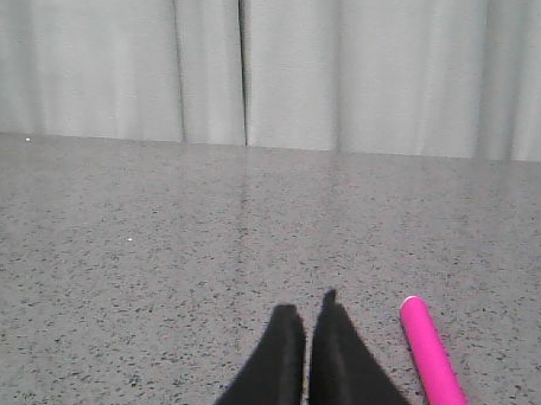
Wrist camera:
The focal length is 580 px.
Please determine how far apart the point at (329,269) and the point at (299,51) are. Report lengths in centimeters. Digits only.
32.5
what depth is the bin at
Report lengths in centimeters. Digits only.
no bin visible
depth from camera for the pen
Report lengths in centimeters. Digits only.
26.7
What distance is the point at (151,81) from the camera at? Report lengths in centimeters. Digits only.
66.3
